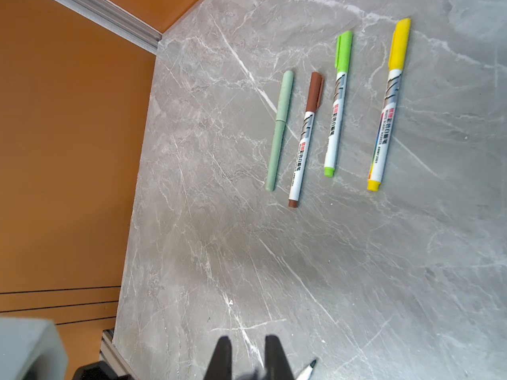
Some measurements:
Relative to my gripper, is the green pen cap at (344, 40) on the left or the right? right
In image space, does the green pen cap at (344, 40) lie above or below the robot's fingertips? above
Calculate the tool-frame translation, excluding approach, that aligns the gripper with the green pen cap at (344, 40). 9.5 cm to the right / 10.0 cm up
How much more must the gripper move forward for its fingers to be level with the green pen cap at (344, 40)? 25.4 cm
